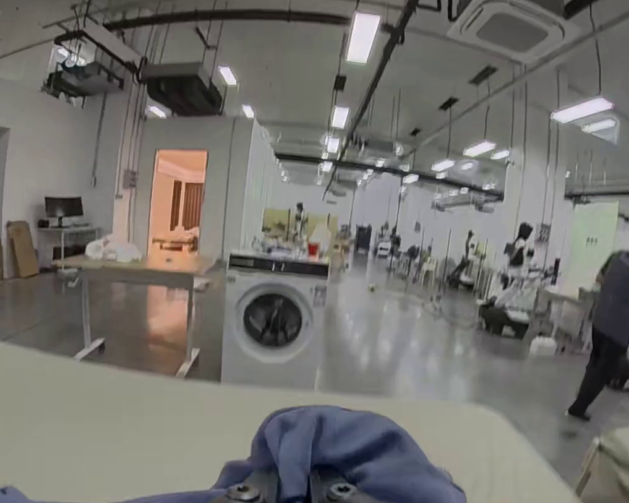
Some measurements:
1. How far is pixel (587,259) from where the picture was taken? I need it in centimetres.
410.1 centimetres
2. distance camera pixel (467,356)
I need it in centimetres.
325.1 centimetres
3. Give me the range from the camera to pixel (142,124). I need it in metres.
6.391 metres
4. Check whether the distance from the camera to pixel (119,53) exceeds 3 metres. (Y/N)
Y
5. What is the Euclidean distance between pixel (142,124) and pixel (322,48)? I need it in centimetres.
423.1 centimetres
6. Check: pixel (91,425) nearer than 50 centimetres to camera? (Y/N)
N
